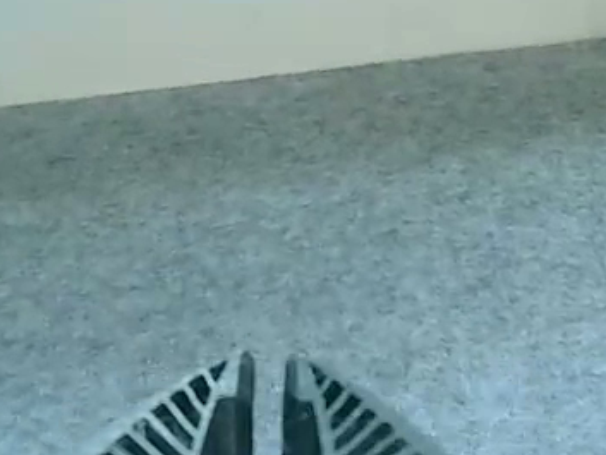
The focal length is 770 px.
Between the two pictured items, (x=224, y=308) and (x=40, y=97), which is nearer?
(x=224, y=308)

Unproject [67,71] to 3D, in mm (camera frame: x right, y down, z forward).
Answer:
(-148, -98, 489)

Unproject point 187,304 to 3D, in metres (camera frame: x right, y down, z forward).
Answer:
(-0.052, 0.035, 0.349)

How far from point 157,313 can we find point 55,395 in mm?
55

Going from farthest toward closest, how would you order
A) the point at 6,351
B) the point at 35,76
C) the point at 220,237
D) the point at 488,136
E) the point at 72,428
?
1. the point at 35,76
2. the point at 488,136
3. the point at 220,237
4. the point at 6,351
5. the point at 72,428

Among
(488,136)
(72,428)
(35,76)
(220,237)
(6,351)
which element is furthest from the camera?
(35,76)

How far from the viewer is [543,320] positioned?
32.3 centimetres

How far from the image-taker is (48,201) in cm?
41.8

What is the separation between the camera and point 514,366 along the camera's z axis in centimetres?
30.5

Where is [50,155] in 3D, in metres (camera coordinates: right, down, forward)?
(-0.146, -0.042, 0.451)

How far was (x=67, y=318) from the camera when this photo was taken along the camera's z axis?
0.35m

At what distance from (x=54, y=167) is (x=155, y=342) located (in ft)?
0.52

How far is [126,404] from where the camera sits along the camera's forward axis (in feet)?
1.01

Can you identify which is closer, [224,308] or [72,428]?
[72,428]

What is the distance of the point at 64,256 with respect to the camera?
381 mm

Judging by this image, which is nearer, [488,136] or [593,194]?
[593,194]

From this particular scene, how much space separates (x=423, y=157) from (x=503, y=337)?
0.441 ft

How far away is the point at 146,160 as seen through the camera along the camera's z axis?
0.44 meters

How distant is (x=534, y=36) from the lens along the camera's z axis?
504mm

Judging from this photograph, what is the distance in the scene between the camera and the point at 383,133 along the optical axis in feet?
1.45

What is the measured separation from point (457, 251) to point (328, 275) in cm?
6.2

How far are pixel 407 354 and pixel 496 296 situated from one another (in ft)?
0.17

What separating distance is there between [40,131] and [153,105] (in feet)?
0.23
